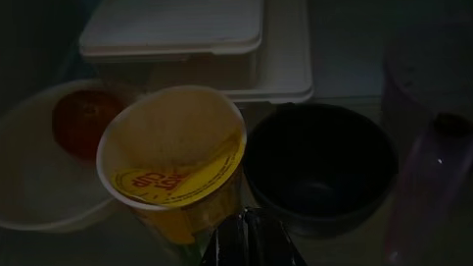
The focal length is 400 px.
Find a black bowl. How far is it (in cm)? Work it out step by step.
Pixel: (320, 165)
Endpoints: (268, 117), (371, 213)
Span in the image = sqrt((371 - 268)^2 + (213 - 117)^2) = 141 px
True span: about 9.9 cm
Depth = focal length * true span / span in the image = 400 * 9.9 / 141 = 28.1 cm
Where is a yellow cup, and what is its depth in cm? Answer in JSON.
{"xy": [169, 153], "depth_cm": 28.3}
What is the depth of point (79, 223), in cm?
28.1
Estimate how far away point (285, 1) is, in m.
0.40
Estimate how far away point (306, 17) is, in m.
0.38
